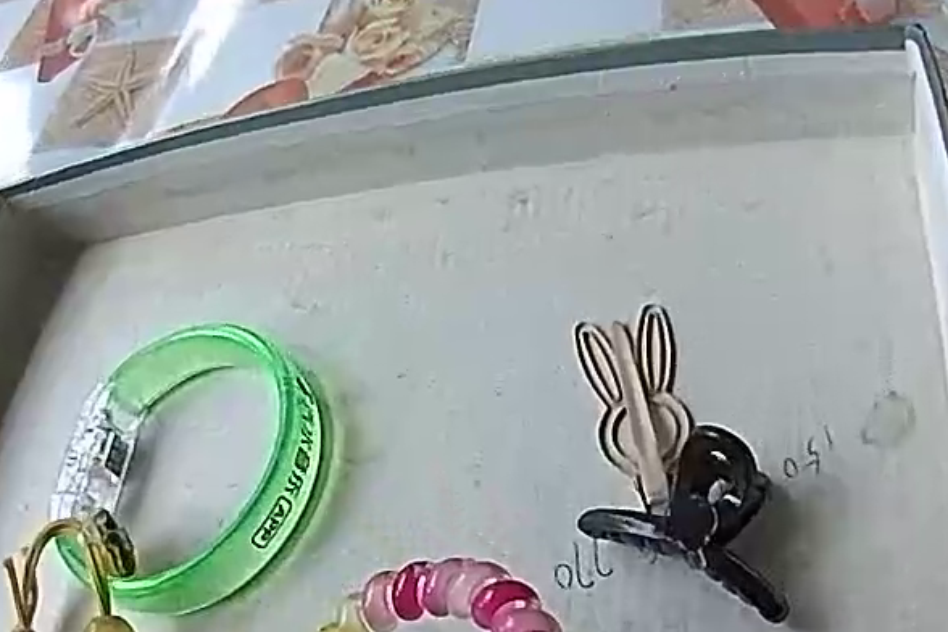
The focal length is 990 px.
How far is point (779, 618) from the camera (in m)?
0.181
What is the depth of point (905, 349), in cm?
20.8
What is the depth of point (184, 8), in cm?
38.3
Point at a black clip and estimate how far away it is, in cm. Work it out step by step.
Location: (721, 489)
Edges: (686, 560), (742, 440)
Size in pixels = sqrt((742 - 686)^2 + (560 - 440)^2) = 132 px
Physical size: about 2.4 cm
Distance = focal length * physical size / size in pixels = 990 * 2.4 / 132 = 18.0 cm
